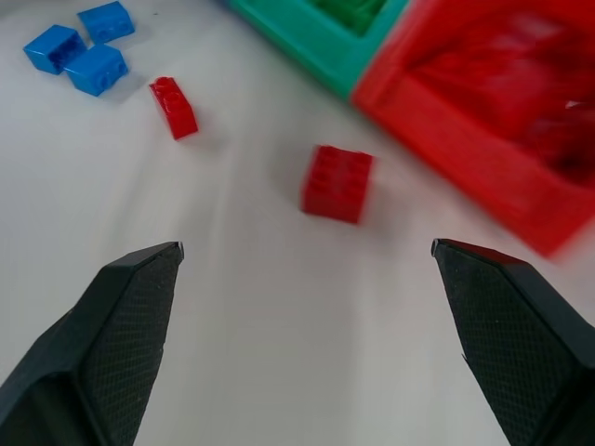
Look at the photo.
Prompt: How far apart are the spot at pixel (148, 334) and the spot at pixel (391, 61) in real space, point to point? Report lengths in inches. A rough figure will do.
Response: 7

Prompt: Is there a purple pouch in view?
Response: no

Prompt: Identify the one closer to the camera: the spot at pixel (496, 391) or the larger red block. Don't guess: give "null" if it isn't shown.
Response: spot at pixel (496, 391)

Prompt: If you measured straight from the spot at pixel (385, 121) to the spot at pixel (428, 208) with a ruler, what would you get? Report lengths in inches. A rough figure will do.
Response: 2

